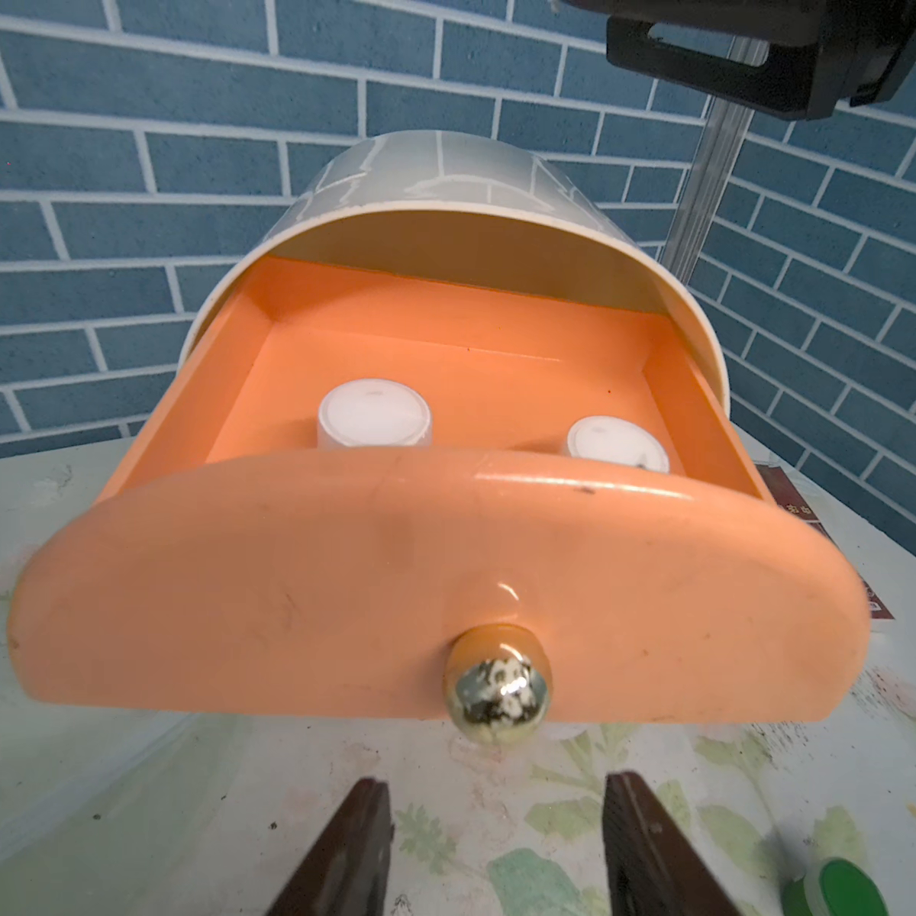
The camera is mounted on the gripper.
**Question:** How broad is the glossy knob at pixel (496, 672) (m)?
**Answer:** Somewhere near 0.021 m.

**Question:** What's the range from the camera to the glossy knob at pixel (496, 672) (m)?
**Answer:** The glossy knob at pixel (496, 672) sits about 0.099 m away.

